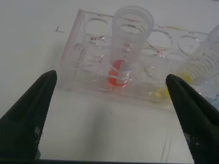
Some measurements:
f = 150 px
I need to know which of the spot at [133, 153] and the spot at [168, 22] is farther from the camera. The spot at [168, 22].
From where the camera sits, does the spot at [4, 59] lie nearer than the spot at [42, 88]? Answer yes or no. No.
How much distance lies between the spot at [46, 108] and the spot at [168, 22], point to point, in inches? About 10.8in.
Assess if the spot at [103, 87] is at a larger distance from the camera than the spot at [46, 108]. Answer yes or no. Yes.
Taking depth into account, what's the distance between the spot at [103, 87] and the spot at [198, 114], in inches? About 5.5in.
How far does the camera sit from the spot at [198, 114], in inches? About 3.3in.
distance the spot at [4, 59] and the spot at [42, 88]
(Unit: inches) About 6.9in.
